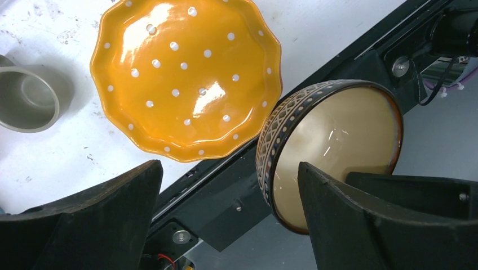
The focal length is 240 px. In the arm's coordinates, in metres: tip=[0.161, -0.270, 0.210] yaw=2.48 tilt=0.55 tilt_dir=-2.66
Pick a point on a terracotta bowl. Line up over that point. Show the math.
Terracotta bowl: pixel (334, 126)
Where the gripper would land: (202, 104)
Error right in the picture ≈ 0.091 m
Error up in the picture ≈ 0.006 m (measured parallel to the ground, though from here the point appears below the landing spot)
Picture right, in the arm's axes = (cos(yaw), sin(yaw)) = (cos(2.48), sin(2.48)) = (-0.789, 0.614)
Picture up, in the arm's axes = (-sin(yaw), cos(yaw)) = (-0.614, -0.789)
Move = error right * picture right + error up * picture up = 0.091 * (-0.789, 0.614) + 0.006 * (-0.614, -0.789) = (-0.075, 0.051) m
New position = tip + move = (0.161, -0.270) + (-0.075, 0.051) = (0.086, -0.219) m
Distance to move = sqrt((-0.075)^2 + 0.051^2) = 0.091 m
Already lined up (within 0.02 m)? 0.091 >= 0.02, so no
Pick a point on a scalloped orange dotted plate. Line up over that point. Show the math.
Scalloped orange dotted plate: pixel (185, 67)
Where the gripper would land: (202, 104)
Error right in the picture ≈ -0.017 m
Error up in the picture ≈ 0.043 m
Picture right, in the arm's axes = (cos(yaw), sin(yaw)) = (cos(2.48), sin(2.48)) = (-0.789, 0.614)
Picture up, in the arm's axes = (-sin(yaw), cos(yaw)) = (-0.614, -0.789)
Move = error right * picture right + error up * picture up = -0.017 * (-0.789, 0.614) + 0.043 * (-0.614, -0.789) = (-0.013, -0.044) m
New position = tip + move = (0.161, -0.270) + (-0.013, -0.044) = (0.148, -0.314) m
Distance to move = sqrt((-0.013)^2 + (-0.044)^2) = 0.046 m
Already lined up (within 0.02 m)? 0.046 >= 0.02, so no
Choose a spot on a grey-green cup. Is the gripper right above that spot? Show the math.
Grey-green cup: pixel (35, 98)
Where the gripper would land: (202, 104)
Error right in the picture ≈ -0.189 m
Error up in the picture ≈ 0.009 m
Picture right, in the arm's axes = (cos(yaw), sin(yaw)) = (cos(2.48), sin(2.48)) = (-0.789, 0.614)
Picture up, in the arm's axes = (-sin(yaw), cos(yaw)) = (-0.614, -0.789)
Move = error right * picture right + error up * picture up = -0.189 * (-0.789, 0.614) + 0.009 * (-0.614, -0.789) = (0.144, -0.123) m
New position = tip + move = (0.161, -0.270) + (0.144, -0.123) = (0.305, -0.393) m
Distance to move = sqrt(0.144^2 + (-0.123)^2) = 0.189 m
Lined up (within 0.02 m)? 0.189 >= 0.02, so no
